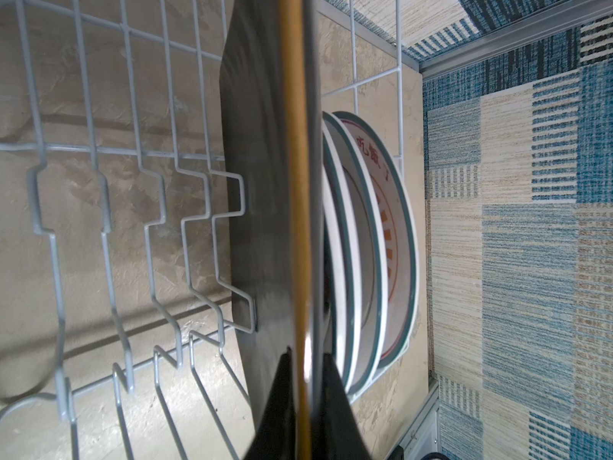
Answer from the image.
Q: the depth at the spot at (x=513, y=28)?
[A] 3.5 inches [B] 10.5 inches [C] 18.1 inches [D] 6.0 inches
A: C
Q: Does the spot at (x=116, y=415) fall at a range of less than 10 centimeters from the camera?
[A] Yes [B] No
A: B
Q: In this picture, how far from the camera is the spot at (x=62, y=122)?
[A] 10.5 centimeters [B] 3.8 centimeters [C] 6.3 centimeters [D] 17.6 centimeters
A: D
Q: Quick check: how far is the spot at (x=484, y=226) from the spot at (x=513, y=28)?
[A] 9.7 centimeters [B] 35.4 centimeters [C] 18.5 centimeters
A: B
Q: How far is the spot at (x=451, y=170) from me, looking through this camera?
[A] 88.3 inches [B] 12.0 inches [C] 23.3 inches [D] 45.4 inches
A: C
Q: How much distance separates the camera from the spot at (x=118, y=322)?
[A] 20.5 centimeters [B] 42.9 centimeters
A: A
